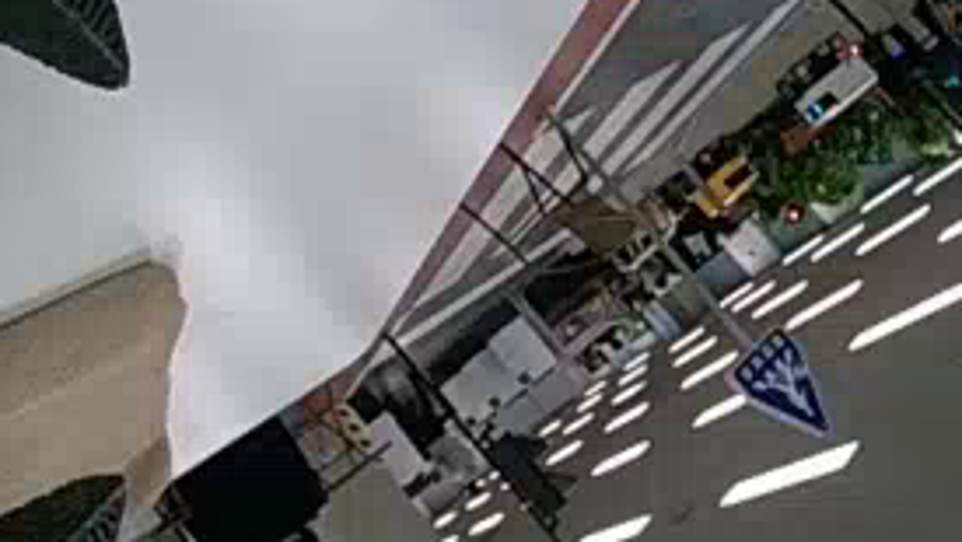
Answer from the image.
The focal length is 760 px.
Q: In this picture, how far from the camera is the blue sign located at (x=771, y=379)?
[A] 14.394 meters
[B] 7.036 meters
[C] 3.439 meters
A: C
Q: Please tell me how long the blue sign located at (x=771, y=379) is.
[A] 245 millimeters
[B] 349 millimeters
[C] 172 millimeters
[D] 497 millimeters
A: D
